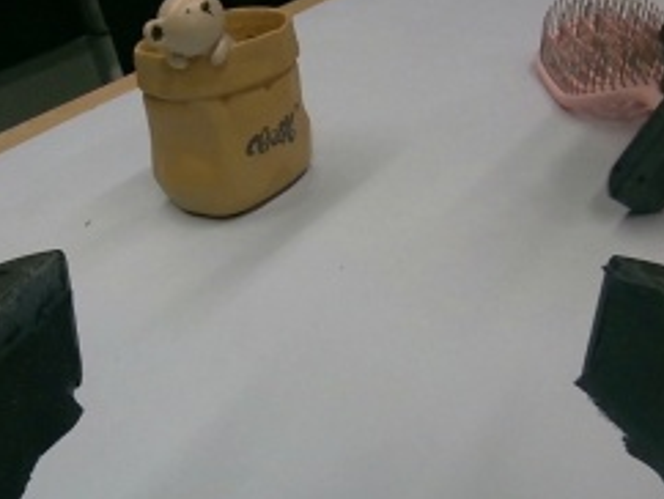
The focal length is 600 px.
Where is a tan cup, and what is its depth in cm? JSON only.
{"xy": [223, 111], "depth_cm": 26.4}
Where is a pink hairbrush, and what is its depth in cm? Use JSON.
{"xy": [599, 64], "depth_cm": 33.5}
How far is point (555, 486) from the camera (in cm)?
16.3
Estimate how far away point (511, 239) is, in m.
0.252
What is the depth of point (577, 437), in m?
0.174
